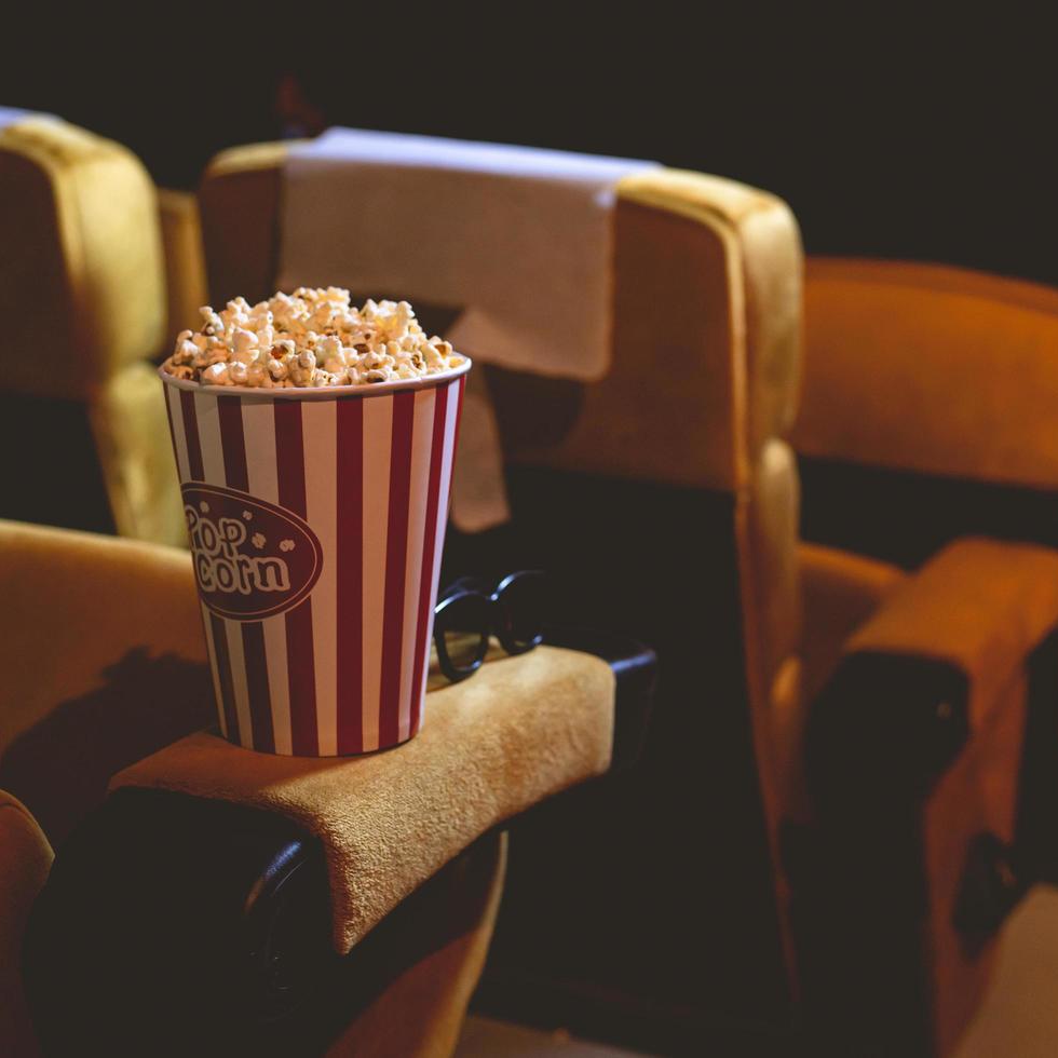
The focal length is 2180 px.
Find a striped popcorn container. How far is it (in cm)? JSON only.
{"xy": [317, 554], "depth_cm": 101.3}
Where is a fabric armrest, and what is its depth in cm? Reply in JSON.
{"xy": [417, 776], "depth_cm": 104.3}
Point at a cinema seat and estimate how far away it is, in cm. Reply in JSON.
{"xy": [39, 322], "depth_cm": 173.3}
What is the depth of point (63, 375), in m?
1.75
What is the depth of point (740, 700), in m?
1.60
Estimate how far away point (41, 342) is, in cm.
174.2
